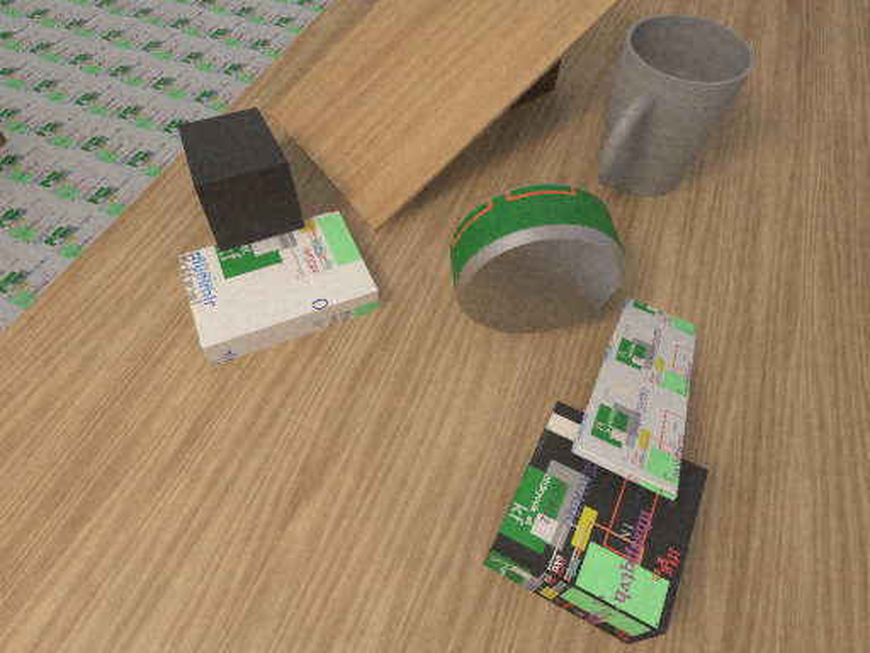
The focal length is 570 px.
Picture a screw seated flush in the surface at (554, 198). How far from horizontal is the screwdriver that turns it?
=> 87°
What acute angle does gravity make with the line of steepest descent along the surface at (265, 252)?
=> 90°
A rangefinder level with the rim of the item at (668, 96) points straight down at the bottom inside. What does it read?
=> 0.084 m
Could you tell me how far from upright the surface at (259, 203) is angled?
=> 14°
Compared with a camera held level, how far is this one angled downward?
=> 56°
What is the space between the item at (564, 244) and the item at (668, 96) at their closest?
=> 0.053 m
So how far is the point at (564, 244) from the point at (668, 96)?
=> 0.132 m
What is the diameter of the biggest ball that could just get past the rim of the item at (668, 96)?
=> 0.068 m
